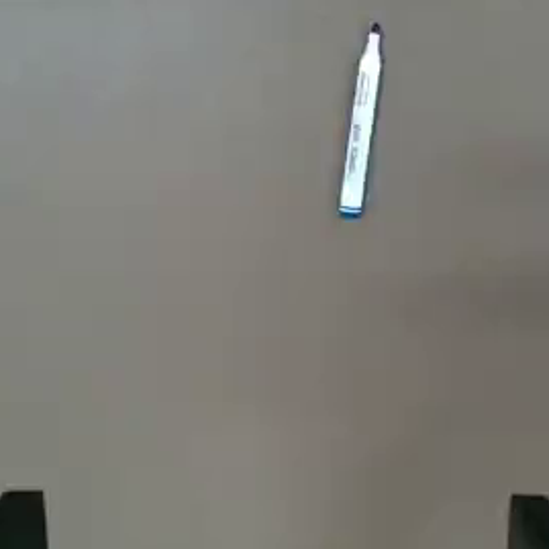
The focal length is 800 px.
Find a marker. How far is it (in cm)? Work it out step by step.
Location: (362, 123)
Opposite edges: (350, 218), (375, 23)
Apparent size = sqrt((375 - 350)^2 + (218 - 23)^2) = 197 px
Physical size ≈ 13.8 cm
Distance from the camera = focal length * physical size / apparent size = 800 * 13.8 / 197 = 56.0 cm
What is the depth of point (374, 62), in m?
0.558
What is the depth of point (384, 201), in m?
0.583
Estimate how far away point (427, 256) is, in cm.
59.0
